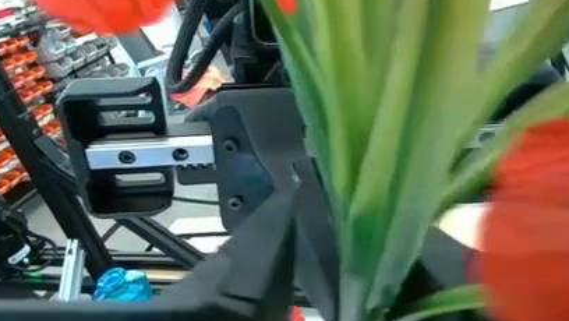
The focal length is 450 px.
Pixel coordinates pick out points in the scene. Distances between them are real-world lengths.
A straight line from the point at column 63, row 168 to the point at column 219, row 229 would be 0.249 m long.
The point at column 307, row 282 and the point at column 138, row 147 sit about 0.088 m from each other.
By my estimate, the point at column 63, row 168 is 0.572 m from the camera.
